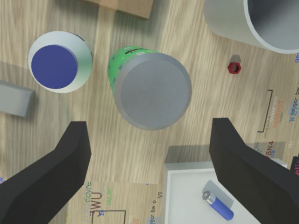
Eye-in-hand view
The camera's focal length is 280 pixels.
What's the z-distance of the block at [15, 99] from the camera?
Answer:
277 mm or so.
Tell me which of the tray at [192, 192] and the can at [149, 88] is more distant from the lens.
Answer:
I think the tray.
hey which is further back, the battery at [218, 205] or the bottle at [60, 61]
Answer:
The battery is more distant.
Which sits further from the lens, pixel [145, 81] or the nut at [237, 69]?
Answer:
Probably the nut at [237, 69].
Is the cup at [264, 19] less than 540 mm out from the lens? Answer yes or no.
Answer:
yes
